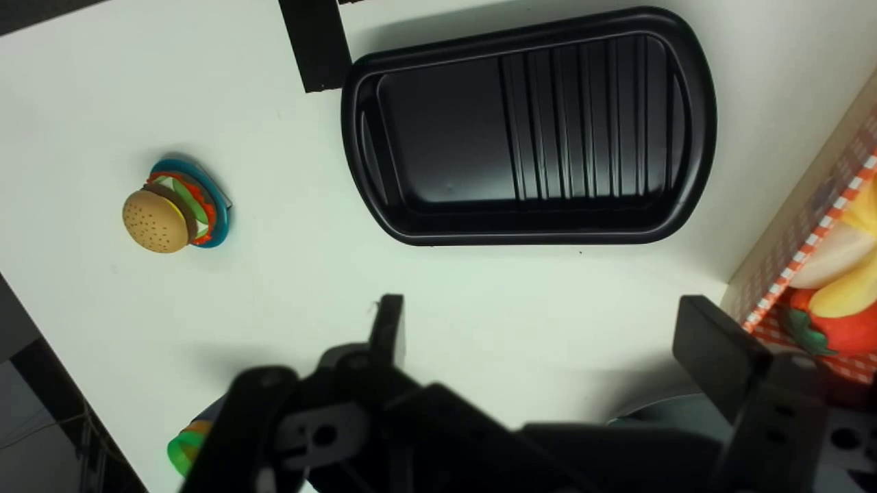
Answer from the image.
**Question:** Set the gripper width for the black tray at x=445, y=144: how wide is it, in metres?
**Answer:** 0.153 metres

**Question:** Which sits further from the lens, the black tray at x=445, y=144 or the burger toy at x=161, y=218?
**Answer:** the burger toy

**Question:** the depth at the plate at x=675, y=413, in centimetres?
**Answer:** 43.3 centimetres

